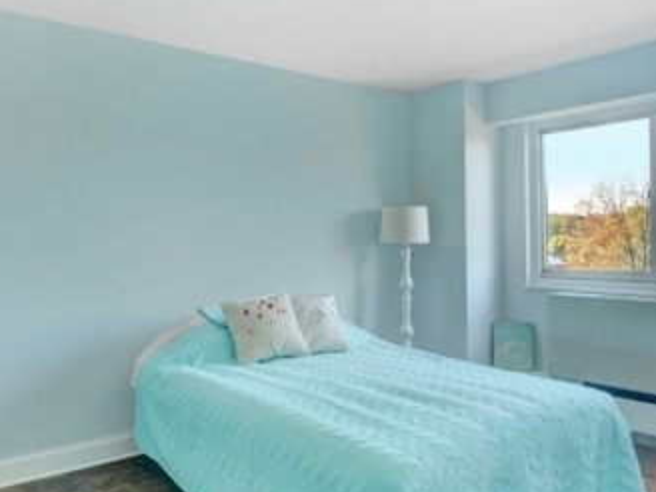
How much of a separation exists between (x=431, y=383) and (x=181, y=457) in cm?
122

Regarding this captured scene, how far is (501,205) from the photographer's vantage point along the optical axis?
15.5ft

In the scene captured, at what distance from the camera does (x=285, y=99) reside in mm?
4003

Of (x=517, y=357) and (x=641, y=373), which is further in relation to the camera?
(x=517, y=357)

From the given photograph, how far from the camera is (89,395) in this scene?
10.2ft

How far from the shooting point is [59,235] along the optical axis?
3.00 metres

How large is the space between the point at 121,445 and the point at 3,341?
912 mm

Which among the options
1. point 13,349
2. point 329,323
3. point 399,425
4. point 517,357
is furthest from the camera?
point 517,357

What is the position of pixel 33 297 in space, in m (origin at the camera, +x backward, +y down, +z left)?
(-2.92, 0.27, 1.59)

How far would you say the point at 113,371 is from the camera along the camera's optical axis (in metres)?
3.20

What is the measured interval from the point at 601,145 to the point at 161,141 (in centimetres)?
315

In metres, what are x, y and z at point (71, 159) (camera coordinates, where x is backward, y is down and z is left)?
(-3.04, -0.48, 1.44)

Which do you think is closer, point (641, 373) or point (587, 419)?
point (587, 419)

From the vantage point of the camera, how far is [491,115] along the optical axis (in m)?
4.60

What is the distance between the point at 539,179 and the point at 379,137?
1308 mm

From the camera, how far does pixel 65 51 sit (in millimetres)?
3027

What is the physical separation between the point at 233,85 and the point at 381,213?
156 cm

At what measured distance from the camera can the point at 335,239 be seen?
4.29 meters

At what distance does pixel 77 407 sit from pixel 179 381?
2.49 ft

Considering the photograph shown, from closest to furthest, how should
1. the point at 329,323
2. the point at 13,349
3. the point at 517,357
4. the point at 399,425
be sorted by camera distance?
the point at 399,425, the point at 13,349, the point at 329,323, the point at 517,357

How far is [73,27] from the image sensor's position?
306 cm

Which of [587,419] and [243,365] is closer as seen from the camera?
[587,419]

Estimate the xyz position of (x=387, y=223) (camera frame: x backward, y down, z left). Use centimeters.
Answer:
(-432, -17, -43)
